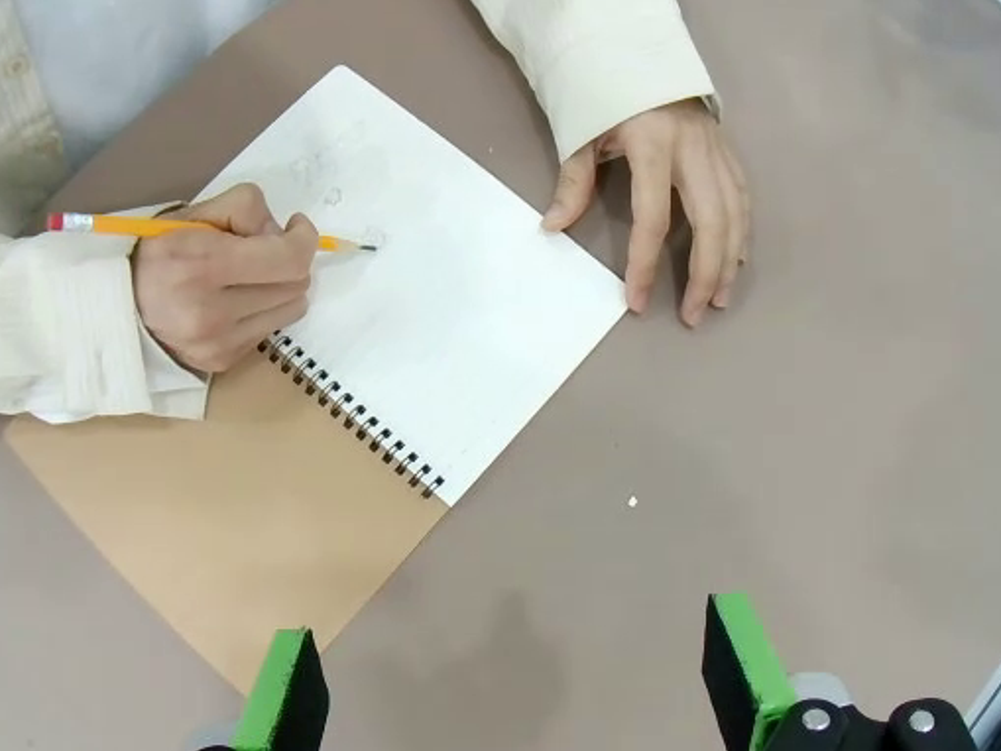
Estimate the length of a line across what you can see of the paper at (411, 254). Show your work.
Physical size ≈ 13.7 cm
Opposite edges: (308, 370), (487, 171)
Apparent size = √((487 − 308)² + (370 − 171)²) = 268 px
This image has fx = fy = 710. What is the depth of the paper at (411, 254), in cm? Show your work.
Depth = focal length × physical size ÷ apparent size = 710 × 13.7 ÷ 268 = 36.3 cm
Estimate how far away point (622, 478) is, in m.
0.334
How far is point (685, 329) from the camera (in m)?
0.343
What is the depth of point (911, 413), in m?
0.335
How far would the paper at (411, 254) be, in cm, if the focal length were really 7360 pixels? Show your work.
Depth = focal length × physical size ÷ apparent size = 7360 × 13.7 ÷ 268 = 376.2 cm
